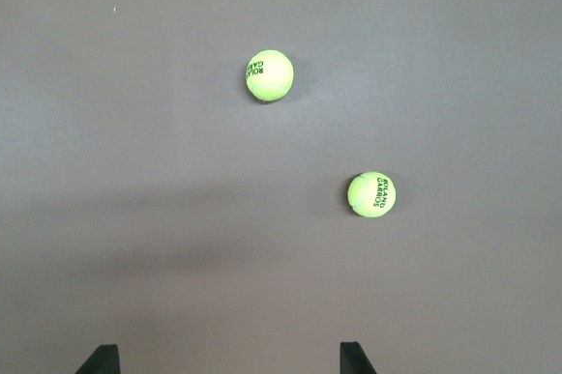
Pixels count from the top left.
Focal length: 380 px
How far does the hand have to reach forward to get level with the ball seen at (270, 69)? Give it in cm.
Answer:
37
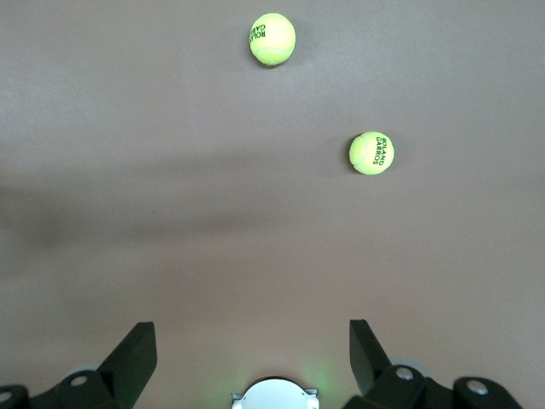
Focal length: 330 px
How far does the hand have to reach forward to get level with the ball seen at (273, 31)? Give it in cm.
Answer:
32
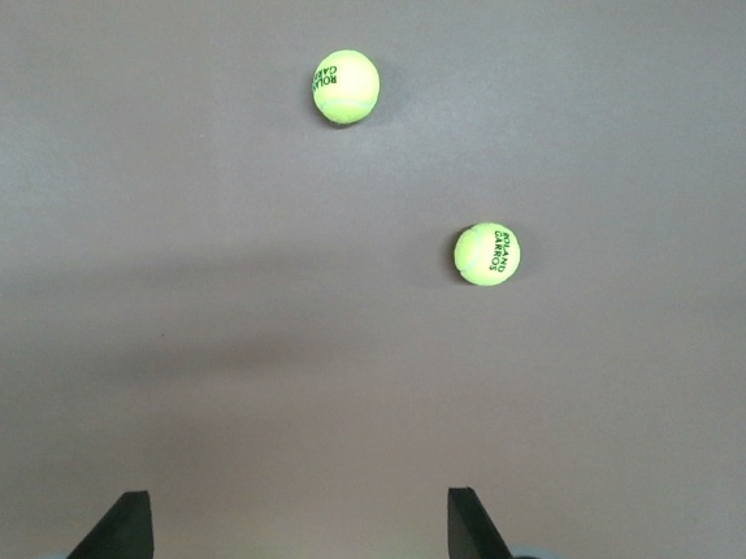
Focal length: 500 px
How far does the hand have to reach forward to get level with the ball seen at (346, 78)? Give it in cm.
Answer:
35
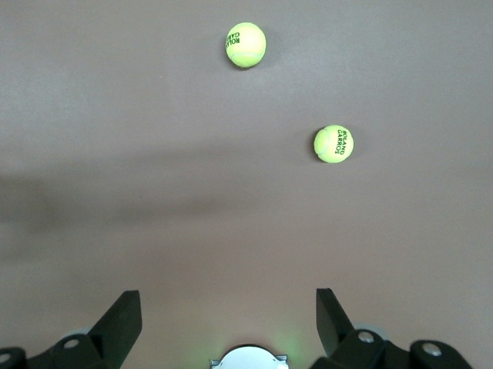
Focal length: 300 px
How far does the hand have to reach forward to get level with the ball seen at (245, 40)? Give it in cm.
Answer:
34
